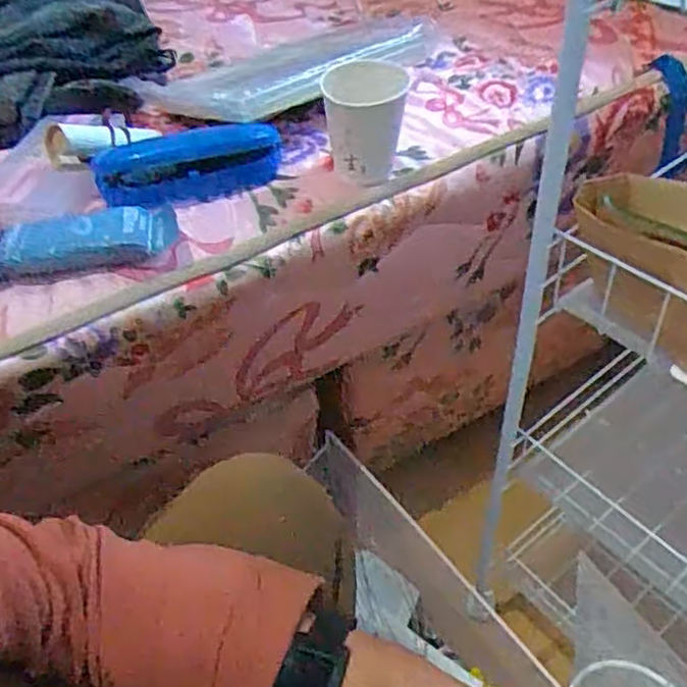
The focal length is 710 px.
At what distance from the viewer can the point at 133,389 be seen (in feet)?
1.857

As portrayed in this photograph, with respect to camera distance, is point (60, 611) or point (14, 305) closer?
point (60, 611)

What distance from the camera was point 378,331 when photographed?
2.201 feet

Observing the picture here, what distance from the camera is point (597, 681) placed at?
339mm

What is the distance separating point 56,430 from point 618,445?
51.6 cm

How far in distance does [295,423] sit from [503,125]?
38.8 centimetres

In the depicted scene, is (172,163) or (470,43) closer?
(172,163)

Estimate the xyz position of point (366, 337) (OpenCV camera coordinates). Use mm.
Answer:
(22, -5, 665)

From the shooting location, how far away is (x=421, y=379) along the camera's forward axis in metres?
0.857

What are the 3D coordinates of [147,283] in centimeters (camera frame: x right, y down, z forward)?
(-14.8, -4.5, 53.6)

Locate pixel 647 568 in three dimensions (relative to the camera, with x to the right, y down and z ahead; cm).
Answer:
(25.2, 18.6, 58.7)

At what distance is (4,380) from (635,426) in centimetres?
56.3

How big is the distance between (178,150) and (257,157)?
2.59 inches

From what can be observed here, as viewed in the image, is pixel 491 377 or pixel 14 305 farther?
pixel 491 377

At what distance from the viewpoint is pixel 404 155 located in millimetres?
637

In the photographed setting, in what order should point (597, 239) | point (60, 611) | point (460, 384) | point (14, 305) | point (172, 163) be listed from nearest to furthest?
point (60, 611) < point (597, 239) < point (14, 305) < point (172, 163) < point (460, 384)

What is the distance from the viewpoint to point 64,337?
503 millimetres

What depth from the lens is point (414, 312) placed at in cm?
68.8

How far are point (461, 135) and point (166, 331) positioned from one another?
327 millimetres

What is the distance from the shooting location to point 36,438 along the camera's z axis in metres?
0.539

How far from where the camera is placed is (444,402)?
90.4 centimetres

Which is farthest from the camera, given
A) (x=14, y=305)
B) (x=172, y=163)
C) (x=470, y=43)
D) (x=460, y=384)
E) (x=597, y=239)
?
(x=460, y=384)

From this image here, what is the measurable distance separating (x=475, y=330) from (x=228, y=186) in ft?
1.208
